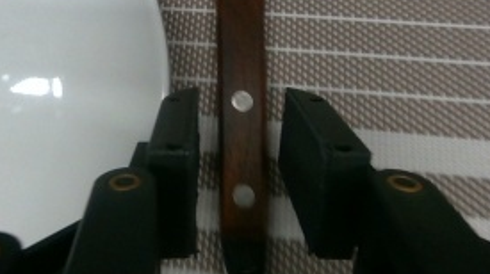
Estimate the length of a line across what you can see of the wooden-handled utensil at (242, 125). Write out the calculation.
Physical size ~ 1.2 cm
Opposite edges: (217, 125), (265, 125)
Apparent size = 265 - 217 = 48 px
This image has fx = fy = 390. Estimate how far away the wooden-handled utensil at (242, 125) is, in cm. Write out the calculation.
Distance from the camera = focal length * physical size / apparent size = 390 * 1.2 / 48 = 9.8 cm
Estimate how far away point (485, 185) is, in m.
0.110
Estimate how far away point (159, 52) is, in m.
0.111
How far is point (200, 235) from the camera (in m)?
0.111
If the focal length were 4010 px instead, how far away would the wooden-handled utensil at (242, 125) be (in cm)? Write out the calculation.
Distance from the camera = focal length * physical size / apparent size = 4010 * 1.2 / 48 = 100.2 cm
